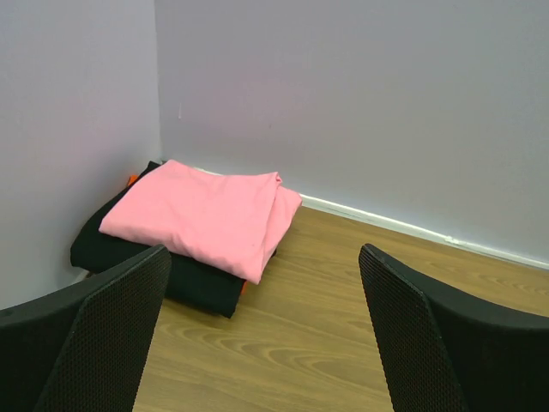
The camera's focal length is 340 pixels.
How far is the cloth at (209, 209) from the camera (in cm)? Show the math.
Physical size ≈ 23.3 cm
Edge pixels: (133, 184), (283, 234)
Size in the image = √((283 - 133)² + (234 - 184)²) = 158 px
Depth = focal length · physical size / size in the image = 340 · 23.3 / 158 = 50.1 cm
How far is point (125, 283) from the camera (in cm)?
10.7
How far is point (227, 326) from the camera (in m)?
0.444
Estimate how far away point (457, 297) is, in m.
0.086
